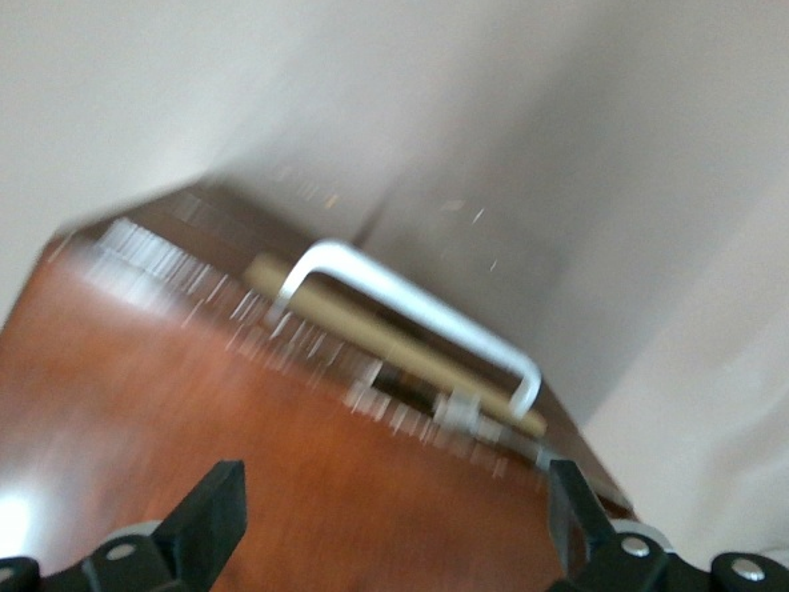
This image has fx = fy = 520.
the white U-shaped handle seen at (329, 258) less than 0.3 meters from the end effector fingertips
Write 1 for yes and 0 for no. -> 1
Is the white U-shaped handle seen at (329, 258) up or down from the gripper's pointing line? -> up
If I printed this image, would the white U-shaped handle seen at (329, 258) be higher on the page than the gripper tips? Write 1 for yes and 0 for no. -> 1
